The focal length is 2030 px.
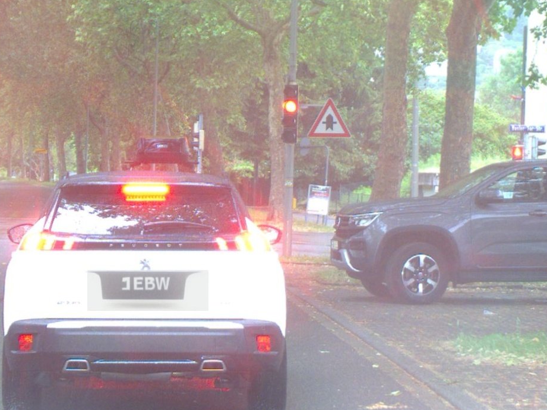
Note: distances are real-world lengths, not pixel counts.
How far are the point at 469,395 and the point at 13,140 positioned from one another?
4.11m

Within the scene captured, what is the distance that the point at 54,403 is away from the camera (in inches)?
470

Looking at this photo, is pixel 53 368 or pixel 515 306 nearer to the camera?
pixel 53 368

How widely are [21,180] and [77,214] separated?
0.39 meters

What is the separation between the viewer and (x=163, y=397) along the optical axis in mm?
11943

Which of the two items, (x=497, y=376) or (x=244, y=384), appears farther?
(x=497, y=376)

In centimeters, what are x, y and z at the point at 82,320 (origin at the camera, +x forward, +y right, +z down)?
(1191, -112, 67)

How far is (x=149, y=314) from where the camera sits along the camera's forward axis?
1193 cm

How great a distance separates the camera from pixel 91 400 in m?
11.9

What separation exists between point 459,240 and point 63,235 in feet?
44.4

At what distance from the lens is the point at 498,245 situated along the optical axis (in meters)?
25.0

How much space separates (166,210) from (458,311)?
12.5m

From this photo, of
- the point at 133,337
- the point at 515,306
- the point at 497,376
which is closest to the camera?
the point at 133,337

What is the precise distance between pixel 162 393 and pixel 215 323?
0.52 metres

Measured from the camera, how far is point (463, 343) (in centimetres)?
1878

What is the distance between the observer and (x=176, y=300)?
12.0 metres

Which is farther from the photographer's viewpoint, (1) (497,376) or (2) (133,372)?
(1) (497,376)

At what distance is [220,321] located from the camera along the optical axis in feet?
39.4

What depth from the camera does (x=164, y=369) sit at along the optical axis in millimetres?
11965

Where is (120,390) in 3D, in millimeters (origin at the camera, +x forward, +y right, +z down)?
(11933, -896, 1081)

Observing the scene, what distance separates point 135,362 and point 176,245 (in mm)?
723

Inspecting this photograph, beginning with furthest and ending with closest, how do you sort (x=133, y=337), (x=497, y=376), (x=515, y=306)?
(x=515, y=306) → (x=497, y=376) → (x=133, y=337)

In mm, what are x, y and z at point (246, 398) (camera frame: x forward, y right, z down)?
(12020, -158, 1135)
